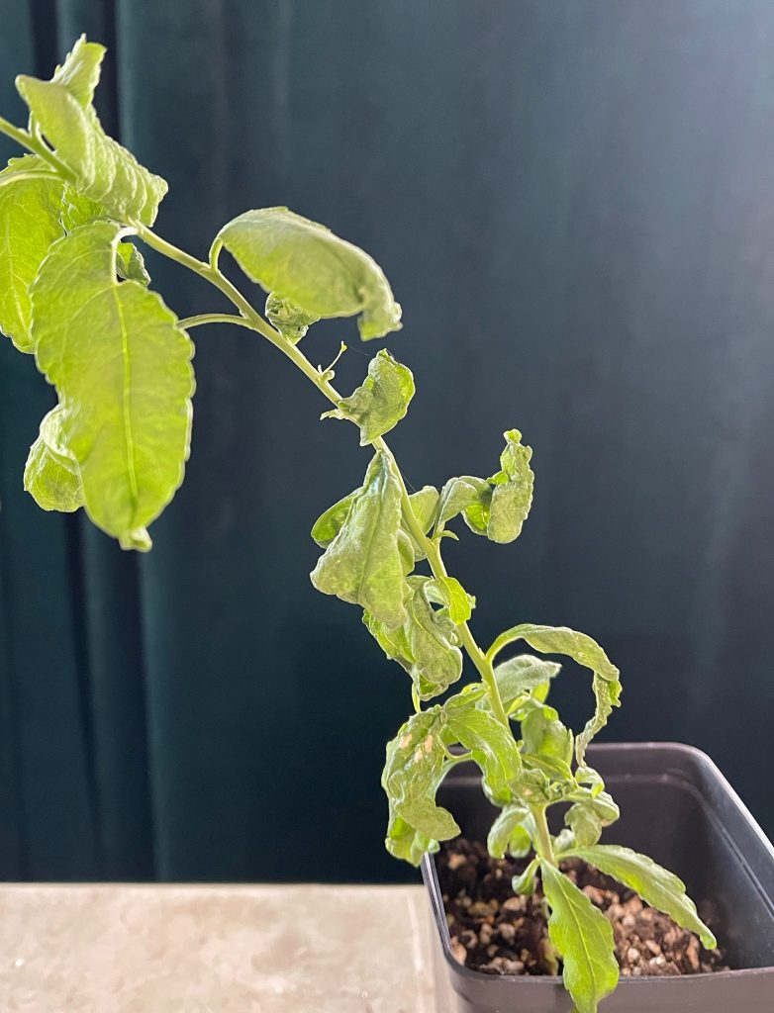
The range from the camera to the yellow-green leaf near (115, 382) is 32.8 cm.
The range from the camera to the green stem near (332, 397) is 38.5 cm.
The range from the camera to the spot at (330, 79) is 53.5 cm.
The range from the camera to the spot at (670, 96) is 54.1 cm.
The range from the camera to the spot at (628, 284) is 56.7 cm.
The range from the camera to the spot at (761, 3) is 52.9 cm.
